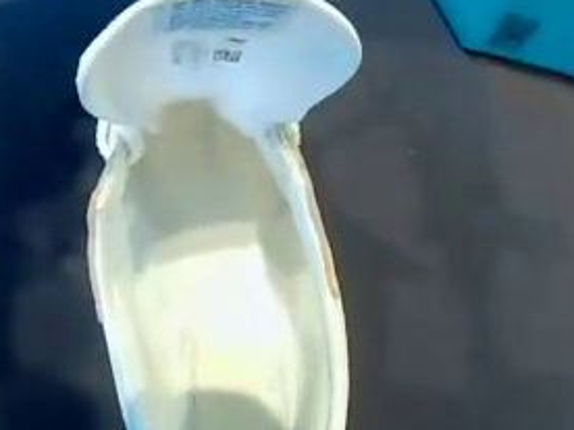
1. Looking at this photo, what's the depth of the surface at (416, 335)?
24.7 centimeters
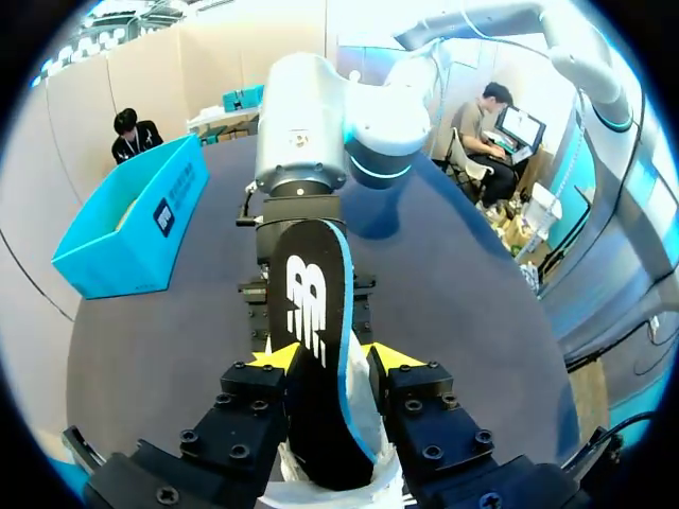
2. Looking at this photo, what's the depth of the surface at (398, 420)?
5.9 centimeters
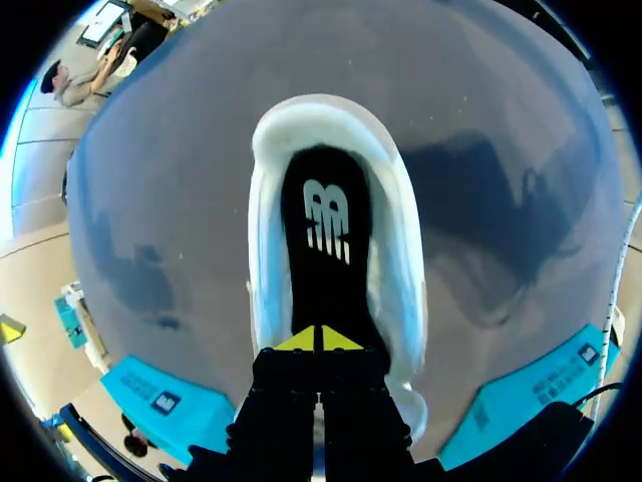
3. Looking at this photo, what's the depth of the surface at (172, 107)?
18.1 centimeters
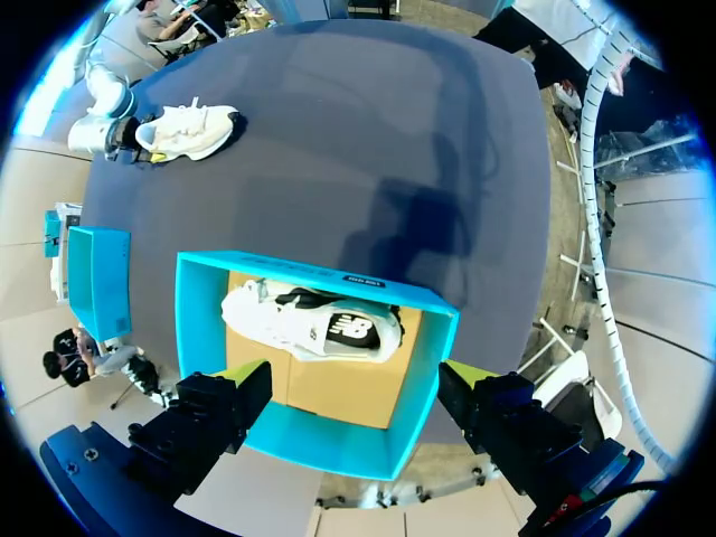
4. Looking at this photo, what's the depth of the table shoe at (185, 130)?
30.8 centimeters
